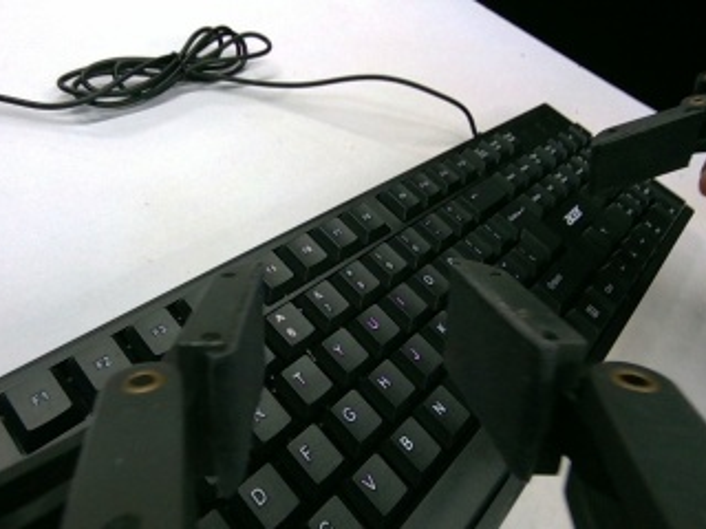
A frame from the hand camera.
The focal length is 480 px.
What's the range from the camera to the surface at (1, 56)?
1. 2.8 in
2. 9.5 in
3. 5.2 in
2
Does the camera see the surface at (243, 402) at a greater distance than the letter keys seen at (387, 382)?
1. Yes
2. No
2
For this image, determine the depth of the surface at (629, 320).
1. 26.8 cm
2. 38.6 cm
1
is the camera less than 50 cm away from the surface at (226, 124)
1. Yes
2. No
1
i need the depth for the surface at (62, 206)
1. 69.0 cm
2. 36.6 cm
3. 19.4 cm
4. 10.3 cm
3
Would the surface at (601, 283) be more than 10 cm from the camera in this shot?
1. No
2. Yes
2
